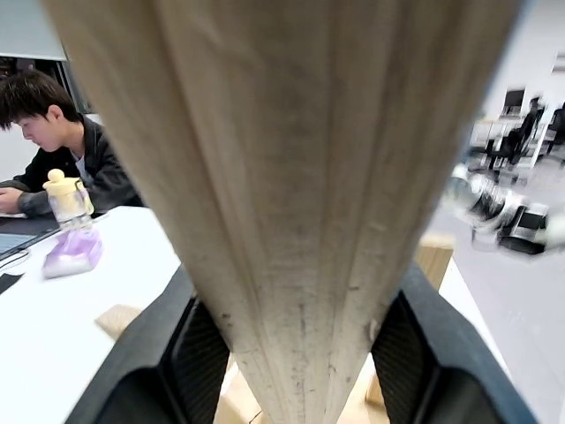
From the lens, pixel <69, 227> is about 75.0cm away.
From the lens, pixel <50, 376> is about 39.6cm away.
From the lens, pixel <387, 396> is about 6.9cm away.
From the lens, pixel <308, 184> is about 4.3cm away.
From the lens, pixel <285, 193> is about 4.4cm away.
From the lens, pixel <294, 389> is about 8.5cm away.
